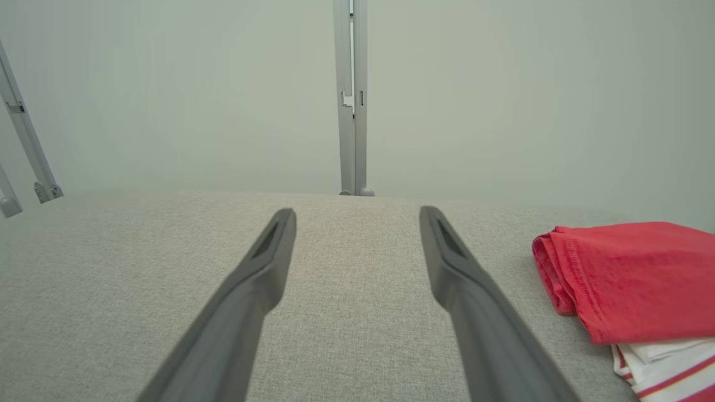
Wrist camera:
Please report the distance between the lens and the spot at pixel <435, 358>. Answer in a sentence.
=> In this image, the depth of the spot at pixel <435, 358> is roughly 25cm.
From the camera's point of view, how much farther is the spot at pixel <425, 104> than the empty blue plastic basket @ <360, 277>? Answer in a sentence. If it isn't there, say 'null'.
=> null
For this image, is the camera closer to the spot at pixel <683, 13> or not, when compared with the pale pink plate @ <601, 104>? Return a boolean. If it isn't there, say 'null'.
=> null
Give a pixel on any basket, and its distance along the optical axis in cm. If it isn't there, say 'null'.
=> null
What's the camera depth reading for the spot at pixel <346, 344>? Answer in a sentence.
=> From where the picture was taken, the spot at pixel <346, 344> is about 26cm away.
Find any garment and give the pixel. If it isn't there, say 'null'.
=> <650, 281>
